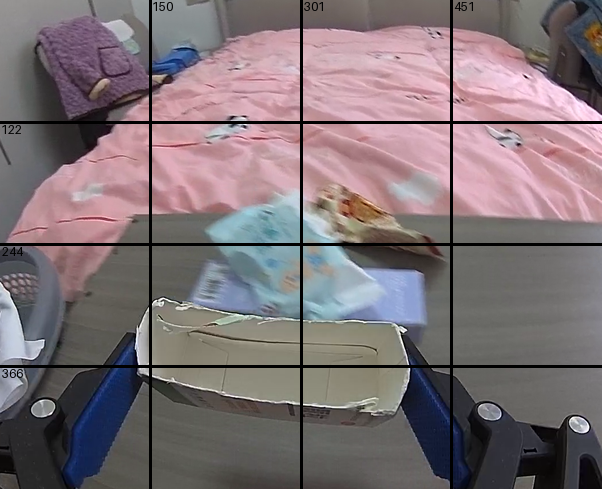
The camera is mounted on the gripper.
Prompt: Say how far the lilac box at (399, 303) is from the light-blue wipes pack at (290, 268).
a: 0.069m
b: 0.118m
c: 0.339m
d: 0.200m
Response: a

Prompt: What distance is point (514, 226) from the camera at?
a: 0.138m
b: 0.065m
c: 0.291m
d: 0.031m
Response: c

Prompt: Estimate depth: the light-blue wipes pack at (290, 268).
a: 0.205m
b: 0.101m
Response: a

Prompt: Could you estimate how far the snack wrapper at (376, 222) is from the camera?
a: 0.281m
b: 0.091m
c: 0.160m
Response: a

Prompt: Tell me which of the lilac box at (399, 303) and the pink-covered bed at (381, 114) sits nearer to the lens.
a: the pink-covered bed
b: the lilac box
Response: b

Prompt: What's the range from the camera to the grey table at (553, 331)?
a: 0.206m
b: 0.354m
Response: a

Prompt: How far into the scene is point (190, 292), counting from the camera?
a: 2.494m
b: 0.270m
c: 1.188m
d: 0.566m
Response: b

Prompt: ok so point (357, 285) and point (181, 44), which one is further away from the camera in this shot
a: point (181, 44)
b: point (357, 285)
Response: a

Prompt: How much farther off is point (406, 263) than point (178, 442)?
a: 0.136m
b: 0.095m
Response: b

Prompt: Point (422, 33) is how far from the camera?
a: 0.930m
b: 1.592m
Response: b

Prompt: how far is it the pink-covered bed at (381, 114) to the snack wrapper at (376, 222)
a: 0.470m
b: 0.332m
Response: a

